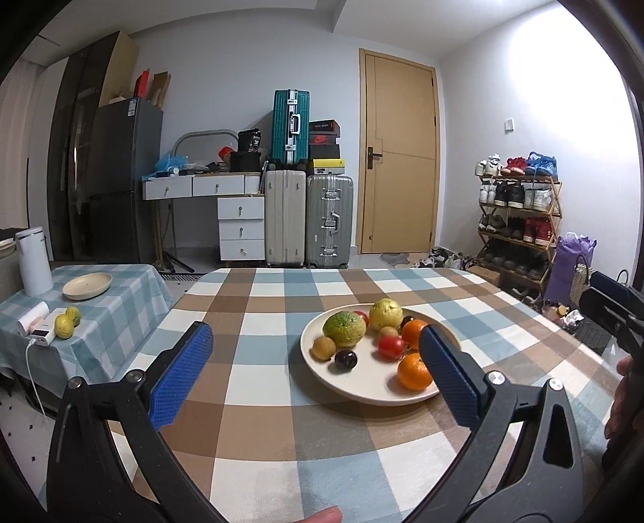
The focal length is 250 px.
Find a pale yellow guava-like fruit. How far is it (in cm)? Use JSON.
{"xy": [385, 315], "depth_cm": 31.1}
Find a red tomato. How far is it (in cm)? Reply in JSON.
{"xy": [391, 347], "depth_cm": 26.8}
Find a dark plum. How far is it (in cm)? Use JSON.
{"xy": [345, 359], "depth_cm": 25.1}
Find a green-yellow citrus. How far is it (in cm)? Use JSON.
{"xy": [344, 329], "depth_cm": 28.0}
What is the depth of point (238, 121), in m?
1.972
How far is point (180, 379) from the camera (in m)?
0.075
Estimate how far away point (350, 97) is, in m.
2.080
